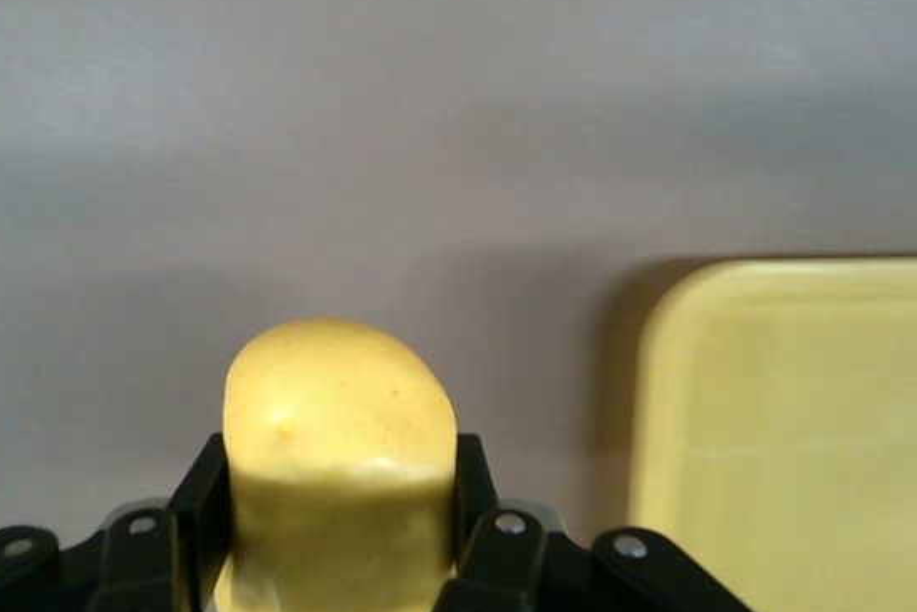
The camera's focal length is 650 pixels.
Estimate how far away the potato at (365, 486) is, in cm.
13.1
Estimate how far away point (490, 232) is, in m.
0.26
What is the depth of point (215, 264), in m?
0.27
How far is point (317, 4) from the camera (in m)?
0.25
